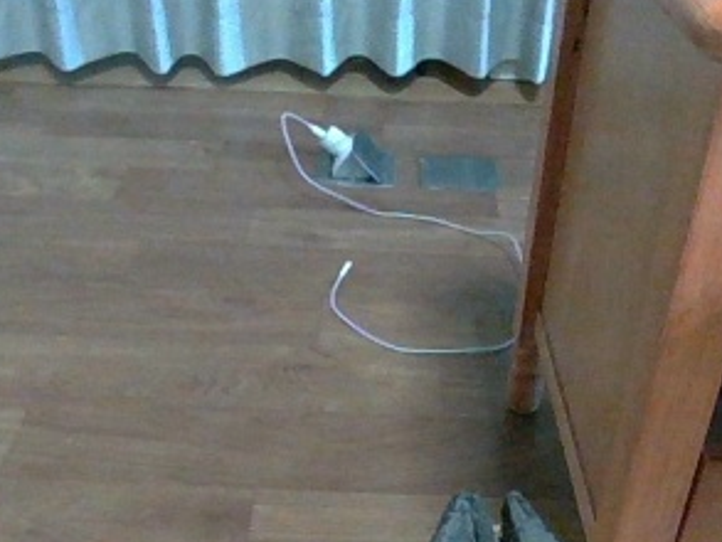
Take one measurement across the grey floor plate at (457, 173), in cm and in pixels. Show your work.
True size ≈ 11.1 cm
Edge pixels: (422, 173), (496, 173)
Size in the image = 496 − 422 = 74 px
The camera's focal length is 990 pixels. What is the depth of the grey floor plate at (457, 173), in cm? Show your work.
Depth = focal length × true size ÷ size in the image = 990 × 11.1 ÷ 74 = 148.5 cm
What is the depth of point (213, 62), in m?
1.723
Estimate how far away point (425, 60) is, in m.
1.769
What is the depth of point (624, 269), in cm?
57.3
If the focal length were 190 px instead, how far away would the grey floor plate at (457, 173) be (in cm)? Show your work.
Depth = focal length × true size ÷ size in the image = 190 × 11.1 ÷ 74 = 28.5 cm
